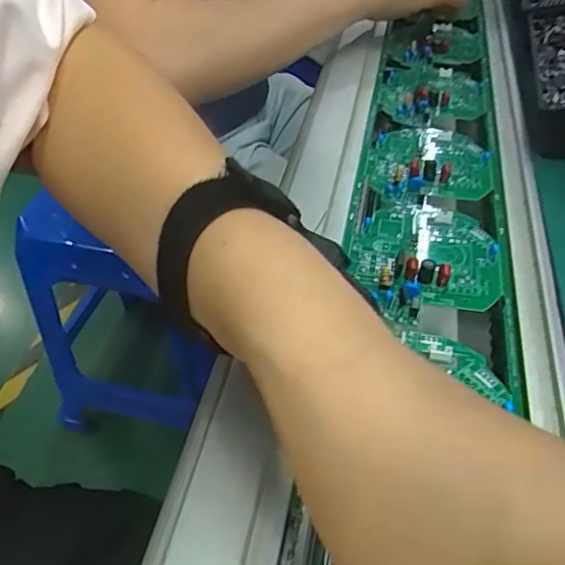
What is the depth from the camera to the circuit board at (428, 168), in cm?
40.0
